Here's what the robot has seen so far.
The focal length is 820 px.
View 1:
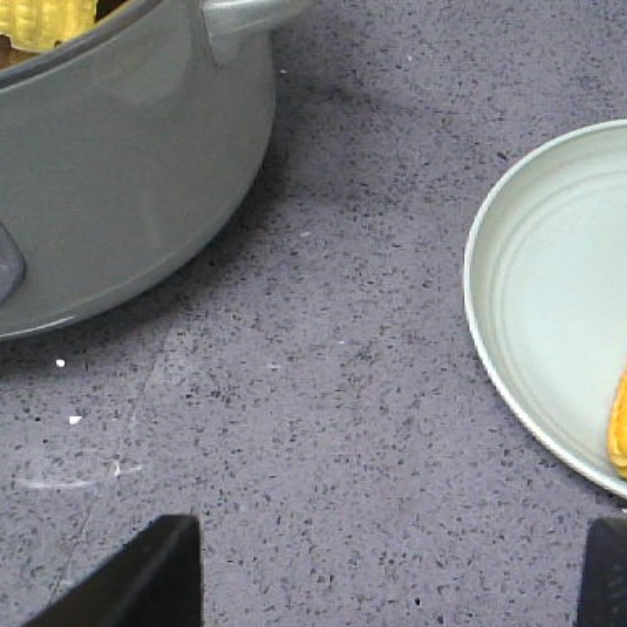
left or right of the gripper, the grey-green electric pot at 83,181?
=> Left
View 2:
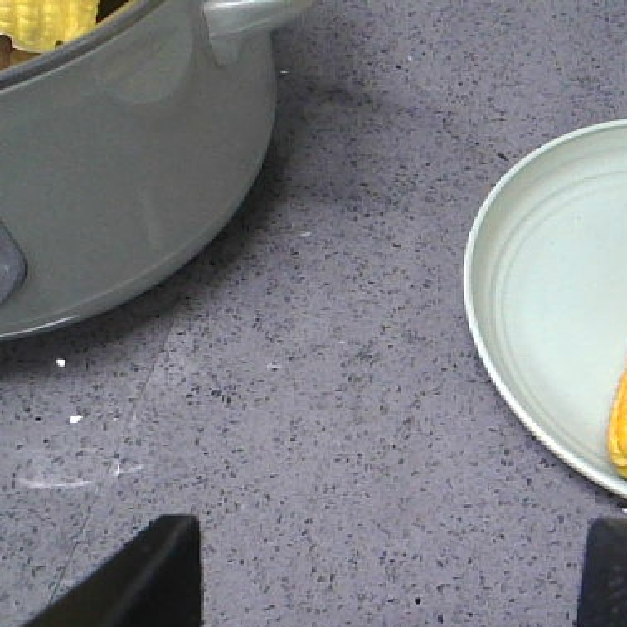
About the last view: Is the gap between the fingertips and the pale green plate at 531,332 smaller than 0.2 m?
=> No
